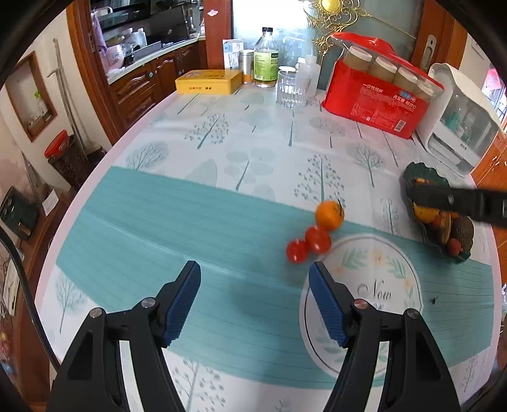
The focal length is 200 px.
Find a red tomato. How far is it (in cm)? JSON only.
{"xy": [317, 238], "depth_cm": 21.7}
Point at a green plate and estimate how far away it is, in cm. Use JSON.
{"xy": [414, 170], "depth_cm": 30.3}
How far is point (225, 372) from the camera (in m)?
0.159
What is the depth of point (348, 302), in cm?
7.5
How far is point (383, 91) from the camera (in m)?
0.307
